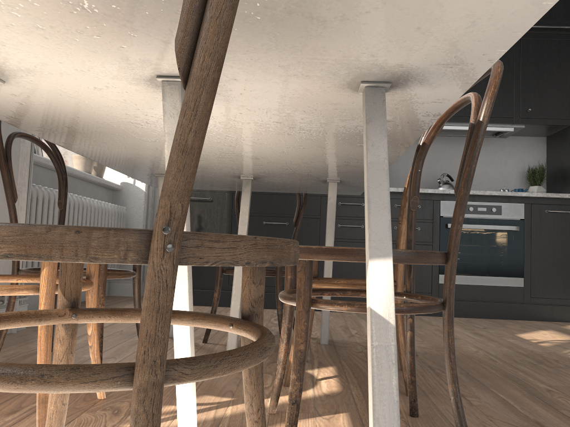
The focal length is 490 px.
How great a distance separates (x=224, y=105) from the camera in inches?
42.6

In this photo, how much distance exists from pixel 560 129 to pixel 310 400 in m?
3.63

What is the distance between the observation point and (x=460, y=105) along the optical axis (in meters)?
1.24

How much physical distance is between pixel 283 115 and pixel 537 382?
1.39 metres

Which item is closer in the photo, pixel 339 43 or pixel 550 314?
pixel 339 43

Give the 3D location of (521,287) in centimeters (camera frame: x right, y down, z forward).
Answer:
(175, 52, 366)

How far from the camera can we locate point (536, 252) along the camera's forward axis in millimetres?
3672

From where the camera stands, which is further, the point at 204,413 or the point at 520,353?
the point at 520,353

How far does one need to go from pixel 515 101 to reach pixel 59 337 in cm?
405

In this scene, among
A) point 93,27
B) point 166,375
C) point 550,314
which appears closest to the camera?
point 166,375

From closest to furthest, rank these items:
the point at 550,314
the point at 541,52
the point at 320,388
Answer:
the point at 320,388 < the point at 550,314 < the point at 541,52

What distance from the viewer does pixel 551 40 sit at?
3980 mm

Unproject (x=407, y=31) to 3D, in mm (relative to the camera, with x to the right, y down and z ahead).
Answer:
(171, -260, 688)

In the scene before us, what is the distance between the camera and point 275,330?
2716mm

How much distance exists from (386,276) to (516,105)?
12.4ft

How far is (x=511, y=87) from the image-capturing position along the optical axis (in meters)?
3.97

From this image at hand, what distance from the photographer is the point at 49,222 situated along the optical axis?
114 inches

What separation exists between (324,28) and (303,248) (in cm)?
46

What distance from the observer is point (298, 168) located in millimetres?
1858

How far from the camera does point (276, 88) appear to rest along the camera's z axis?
3.12 feet

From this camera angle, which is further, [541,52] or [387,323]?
[541,52]

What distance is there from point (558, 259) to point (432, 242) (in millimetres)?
926

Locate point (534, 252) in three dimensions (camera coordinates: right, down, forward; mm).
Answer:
(1858, 256, 3674)
